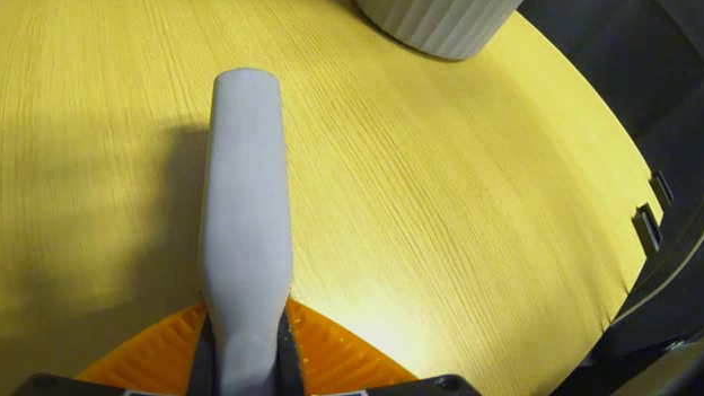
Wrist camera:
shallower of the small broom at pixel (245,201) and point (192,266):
The small broom at pixel (245,201).
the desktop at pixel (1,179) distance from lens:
6 in.
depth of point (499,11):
12 in.
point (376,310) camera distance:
9 in.
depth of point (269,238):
5 in.
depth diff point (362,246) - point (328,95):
-2 in.
